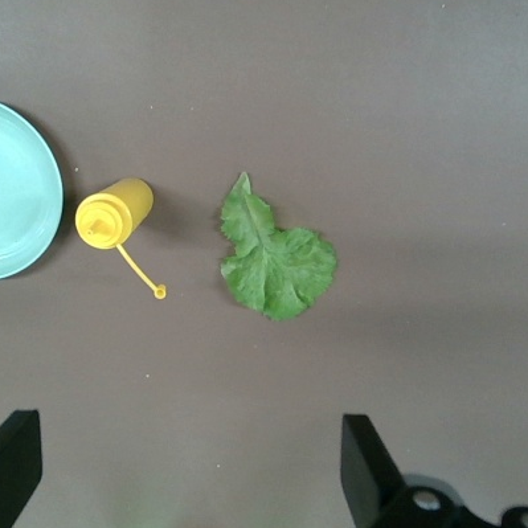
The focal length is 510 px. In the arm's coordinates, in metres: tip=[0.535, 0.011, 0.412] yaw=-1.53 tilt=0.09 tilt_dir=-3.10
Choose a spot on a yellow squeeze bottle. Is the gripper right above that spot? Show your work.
Yellow squeeze bottle: pixel (110, 213)
Where the gripper would land: (215, 215)
Gap right in the image: about -0.083 m
Gap up in the image: about 0.027 m
Image right, in the arm's axes = (cos(yaw), sin(yaw)) = (cos(-1.53), sin(-1.53)) = (0.041, -0.999)
Image up, in the arm's axes = (-sin(yaw), cos(yaw)) = (0.999, 0.041)
Move = gap right * image right + gap up * image up = -0.083 * (0.041, -0.999) + 0.027 * (0.999, 0.041) = (0.024, 0.084) m
Goal = tip + move = (0.535, 0.011) + (0.024, 0.084) = (0.559, 0.095) m
Length of the move = sqrt(0.024^2 + 0.084^2) = 0.087 m
Lined up (within 0.02 m)? 0.087 >= 0.02, so no
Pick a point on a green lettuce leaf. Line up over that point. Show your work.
Green lettuce leaf: pixel (277, 270)
Where the gripper would land: (215, 215)
Gap right in the image: about 0.067 m
Gap up in the image: about -0.062 m
Image right, in the arm's axes = (cos(yaw), sin(yaw)) = (cos(-1.53), sin(-1.53)) = (0.041, -0.999)
Image up, in the arm's axes = (-sin(yaw), cos(yaw)) = (0.999, 0.041)
Move = gap right * image right + gap up * image up = 0.067 * (0.041, -0.999) + (-0.062) * (0.999, 0.041) = (-0.059, -0.069) m
Goal = tip + move = (0.535, 0.011) + (-0.059, -0.069) = (0.476, -0.058) m
Length of the move = sqrt((-0.059)^2 + (-0.069)^2) = 0.091 m
Already lined up (within 0.02 m)? 0.091 >= 0.02, so no
